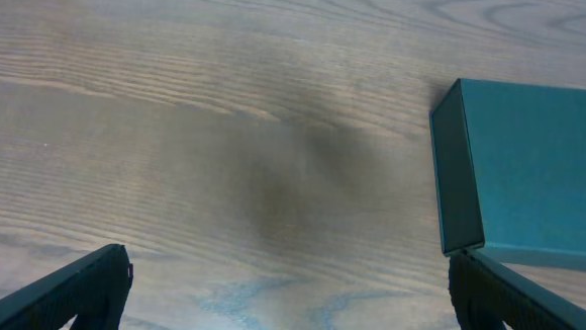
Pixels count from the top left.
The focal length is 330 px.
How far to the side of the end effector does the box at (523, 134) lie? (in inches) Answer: 9.2 inches to the right
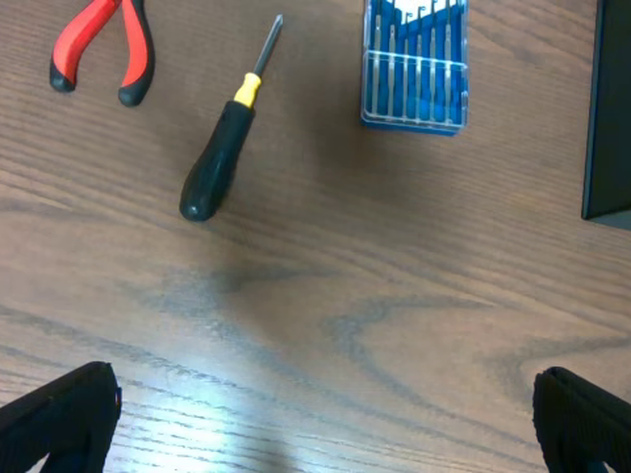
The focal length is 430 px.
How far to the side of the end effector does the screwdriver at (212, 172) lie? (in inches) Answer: 2.7 inches to the left
